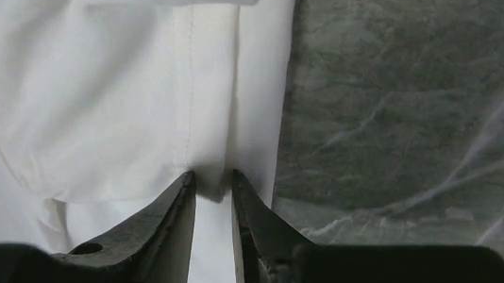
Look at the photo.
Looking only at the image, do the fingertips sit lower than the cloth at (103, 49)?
Yes.
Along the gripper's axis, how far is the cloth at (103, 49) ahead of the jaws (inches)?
1.1in.
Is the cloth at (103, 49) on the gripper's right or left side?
Left.
